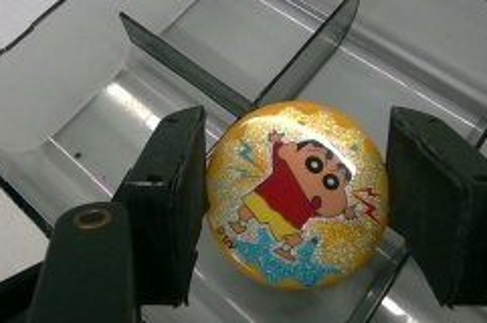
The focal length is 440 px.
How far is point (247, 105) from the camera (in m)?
0.134
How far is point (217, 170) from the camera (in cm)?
9.1
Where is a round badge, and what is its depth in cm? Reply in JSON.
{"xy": [298, 198], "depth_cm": 8.5}
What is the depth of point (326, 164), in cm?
8.6
